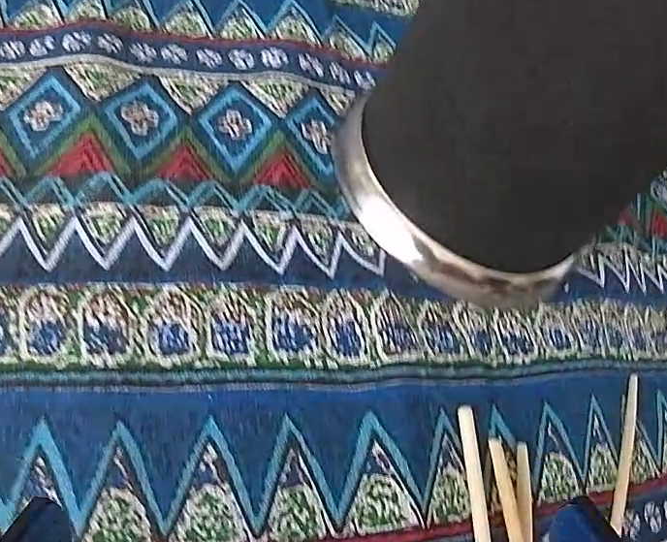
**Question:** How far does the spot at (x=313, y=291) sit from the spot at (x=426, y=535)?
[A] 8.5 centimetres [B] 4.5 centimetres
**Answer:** [A] 8.5 centimetres

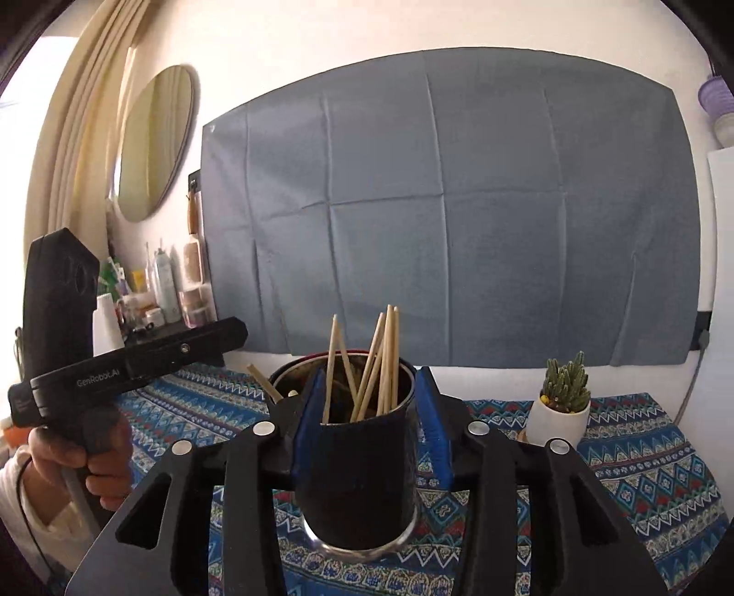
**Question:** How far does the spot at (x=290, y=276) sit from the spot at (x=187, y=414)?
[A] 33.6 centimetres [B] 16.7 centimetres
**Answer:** [A] 33.6 centimetres

